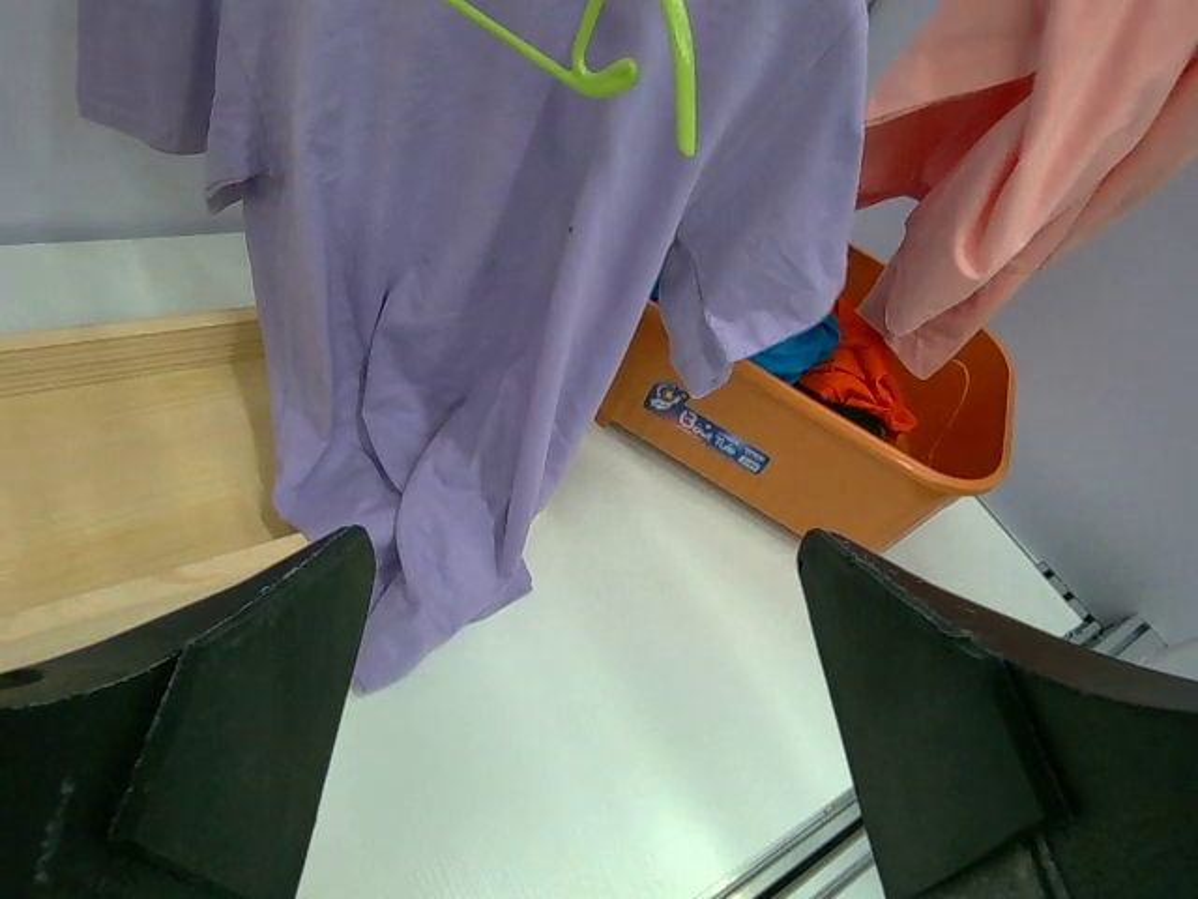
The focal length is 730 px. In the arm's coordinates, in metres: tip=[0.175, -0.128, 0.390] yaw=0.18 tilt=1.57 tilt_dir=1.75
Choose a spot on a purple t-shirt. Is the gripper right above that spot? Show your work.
Purple t-shirt: pixel (463, 223)
Where the gripper would land: (395, 887)
Error right in the image ~ -0.044 m (measured parallel to the ground, though from here the point appears right of the landing spot)
Error up in the image ~ 0.332 m
Image right, in the arm's axes = (cos(yaw), sin(yaw)) = (cos(0.18), sin(0.18)) = (0.984, 0.179)
Image up, in the arm's axes = (-sin(yaw), cos(yaw)) = (-0.179, 0.984)
Move = error right * image right + error up * image up = -0.044 * (0.984, 0.179) + 0.332 * (-0.179, 0.984) = (-0.103, 0.319) m
Target = tip + move = (0.175, -0.128) + (-0.103, 0.319) = (0.072, 0.191) m
Length of the move = sqrt((-0.103)**2 + 0.319**2) = 0.335 m
Lined up (within 0.02 m)? 0.335 >= 0.02, so no
